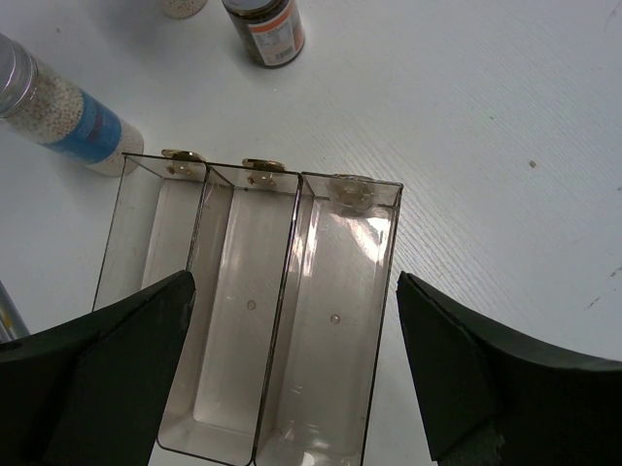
Q: After going 10 cm forward, am I still short of the brown jar located at 268,29?
A: yes
Q: Is the brown jar located at 268,29 located at the right of the gripper, in this picture?
A: no
